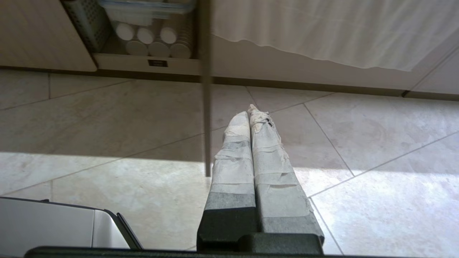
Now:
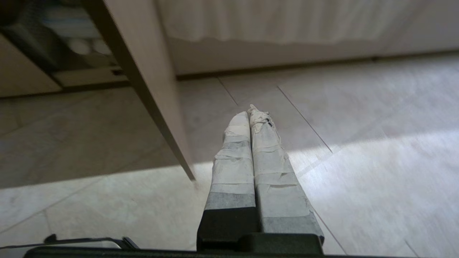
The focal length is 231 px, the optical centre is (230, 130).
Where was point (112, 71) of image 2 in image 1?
[149, 61]
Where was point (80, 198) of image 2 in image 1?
[89, 176]
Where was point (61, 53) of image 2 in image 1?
[105, 38]
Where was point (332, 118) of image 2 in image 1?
[356, 143]
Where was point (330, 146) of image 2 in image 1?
[353, 170]
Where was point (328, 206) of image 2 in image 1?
[346, 232]
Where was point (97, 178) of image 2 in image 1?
[110, 159]
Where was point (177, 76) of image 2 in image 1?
[208, 76]
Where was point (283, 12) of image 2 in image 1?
[323, 27]
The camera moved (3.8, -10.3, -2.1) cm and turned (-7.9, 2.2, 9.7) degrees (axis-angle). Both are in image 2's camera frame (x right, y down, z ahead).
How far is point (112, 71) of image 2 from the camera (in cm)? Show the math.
Match in image 1: (149, 61)
Lens distortion: small
Without the rotation = (149, 61) rotated by (7.9, -2.2, -9.7) degrees = (121, 40)
Parallax in y = 40 − 71 = -31 px
Pixels from centre = 40 − 130 = -90 px
Depth = (focal length × move down − pixels from centre × move ahead) ÷ parallax = (231 × (-10.3) − (-90) × (-2.1)) ÷ (-31) = (-2379.3 − 189) ÷ (-31) = -2568.3 ÷ (-31) = 82.8 cm
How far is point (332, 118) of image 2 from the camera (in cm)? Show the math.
Match in image 1: (356, 143)
Lens distortion: small
Without the rotation = (356, 143) rotated by (7.9, -2.2, -9.7) degrees = (343, 91)
Parallax in y = 91 − 118 = -27 px
Pixels from centre = 91 − 130 = -39 px
Depth = (focal length × move down − pixels from centre × move ahead) ÷ parallax = (231 × (-10.3) − (-39) × (-2.1)) ÷ (-27) = (-2379.3 − 81.9) ÷ (-27) = -2461.2 ÷ (-27) = 91.2 cm
